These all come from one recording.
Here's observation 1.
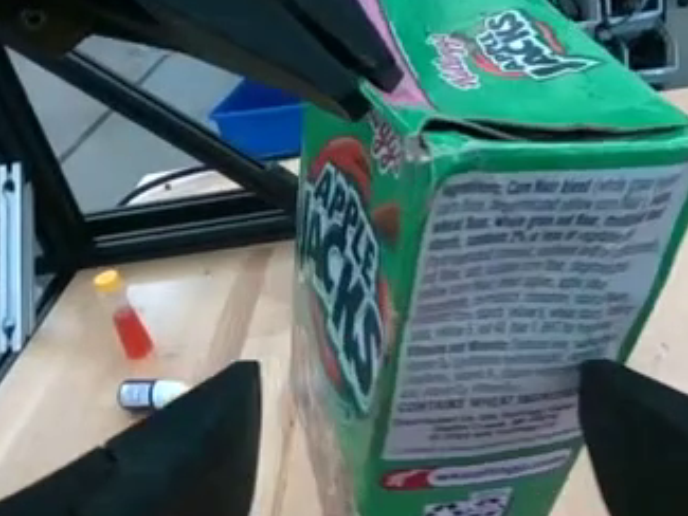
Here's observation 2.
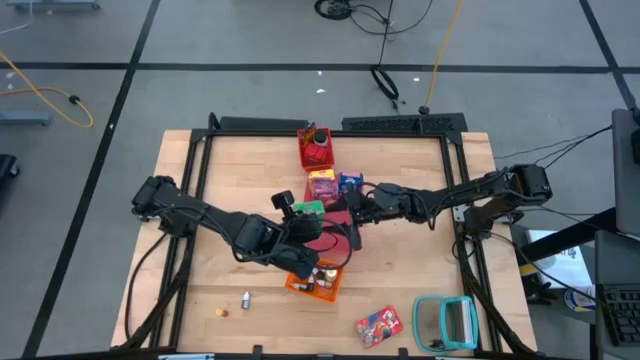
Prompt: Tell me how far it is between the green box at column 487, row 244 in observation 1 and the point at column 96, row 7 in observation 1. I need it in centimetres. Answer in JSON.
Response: {"value_cm": 7.2}

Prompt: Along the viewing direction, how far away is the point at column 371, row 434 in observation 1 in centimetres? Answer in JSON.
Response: {"value_cm": 10.7}

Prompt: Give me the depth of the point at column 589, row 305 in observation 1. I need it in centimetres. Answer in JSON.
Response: {"value_cm": 9.7}

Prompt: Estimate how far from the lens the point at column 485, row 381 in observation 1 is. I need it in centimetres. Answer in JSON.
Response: {"value_cm": 10.6}

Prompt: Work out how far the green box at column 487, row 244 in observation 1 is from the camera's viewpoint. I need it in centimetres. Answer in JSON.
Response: {"value_cm": 8.7}

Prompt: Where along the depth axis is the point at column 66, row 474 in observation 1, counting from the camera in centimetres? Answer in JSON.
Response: {"value_cm": 6.8}

